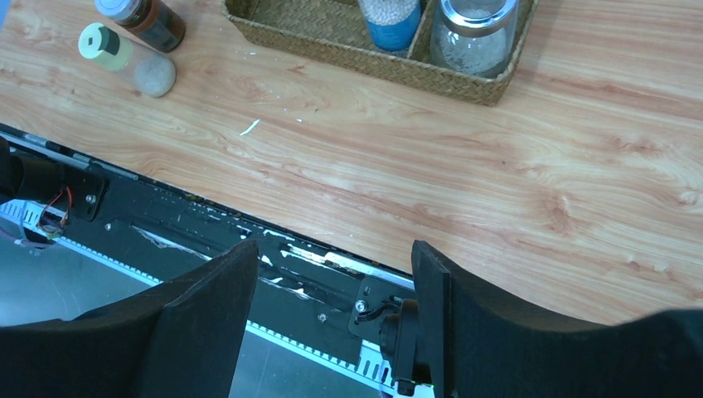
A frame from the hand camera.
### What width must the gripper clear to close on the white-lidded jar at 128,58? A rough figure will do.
Roughly 48 mm.

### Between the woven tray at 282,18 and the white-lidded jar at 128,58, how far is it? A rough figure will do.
Roughly 206 mm.

